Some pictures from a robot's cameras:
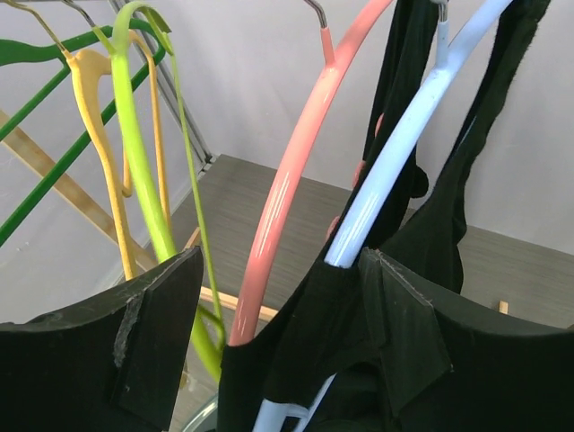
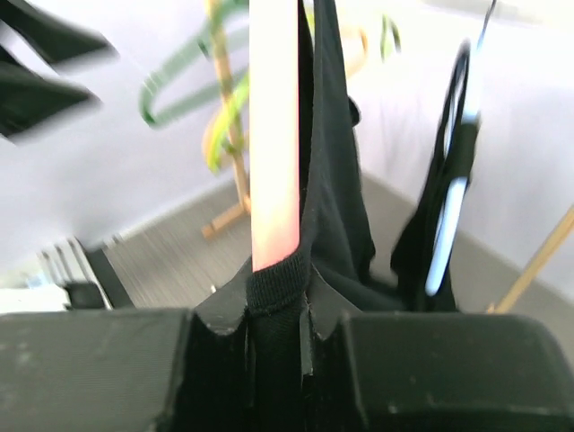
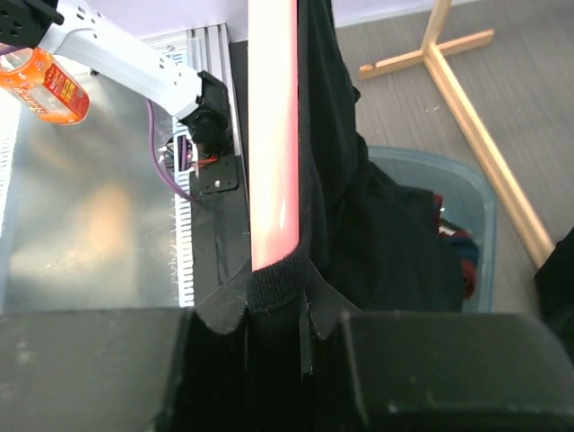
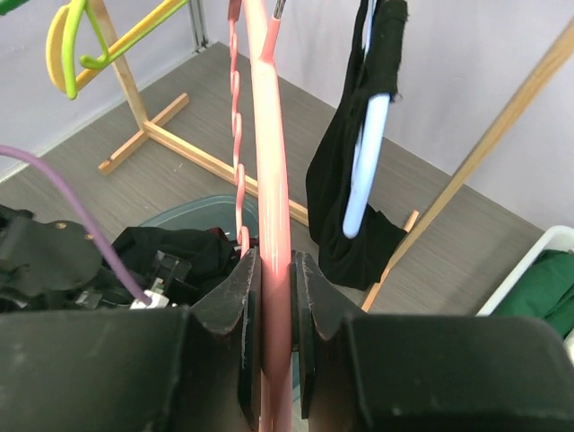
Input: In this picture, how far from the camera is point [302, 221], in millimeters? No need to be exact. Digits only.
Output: 696
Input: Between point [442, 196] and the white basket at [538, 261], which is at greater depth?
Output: white basket at [538, 261]
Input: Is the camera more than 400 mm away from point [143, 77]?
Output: yep
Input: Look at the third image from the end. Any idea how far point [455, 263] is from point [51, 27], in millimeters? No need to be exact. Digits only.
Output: 824
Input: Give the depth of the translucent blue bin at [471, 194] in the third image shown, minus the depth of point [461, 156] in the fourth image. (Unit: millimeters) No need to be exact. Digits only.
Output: -219
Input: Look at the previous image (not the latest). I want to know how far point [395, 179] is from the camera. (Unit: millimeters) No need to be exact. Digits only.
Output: 553
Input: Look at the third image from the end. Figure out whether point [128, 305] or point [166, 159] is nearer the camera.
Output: point [128, 305]
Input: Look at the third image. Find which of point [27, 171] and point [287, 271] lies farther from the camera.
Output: point [27, 171]
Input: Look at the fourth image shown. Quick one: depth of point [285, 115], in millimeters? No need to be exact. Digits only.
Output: 850
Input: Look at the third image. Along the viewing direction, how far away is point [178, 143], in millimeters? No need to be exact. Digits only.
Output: 683
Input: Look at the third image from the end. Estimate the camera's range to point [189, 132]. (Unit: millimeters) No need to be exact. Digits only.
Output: 927
